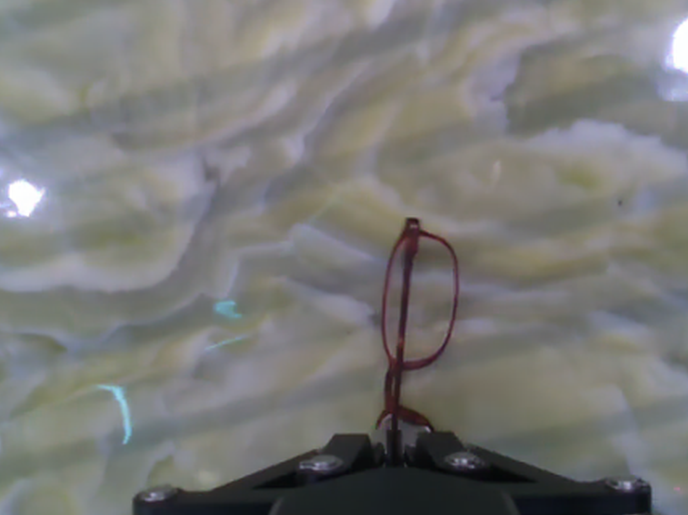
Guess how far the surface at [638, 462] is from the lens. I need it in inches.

10.6 inches

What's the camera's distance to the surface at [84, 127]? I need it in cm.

27.2 centimetres

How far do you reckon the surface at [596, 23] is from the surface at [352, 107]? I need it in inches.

3.5 inches

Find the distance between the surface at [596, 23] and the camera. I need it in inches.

9.5 inches

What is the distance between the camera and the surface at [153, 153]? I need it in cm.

27.0 centimetres

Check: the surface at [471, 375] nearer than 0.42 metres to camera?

Yes

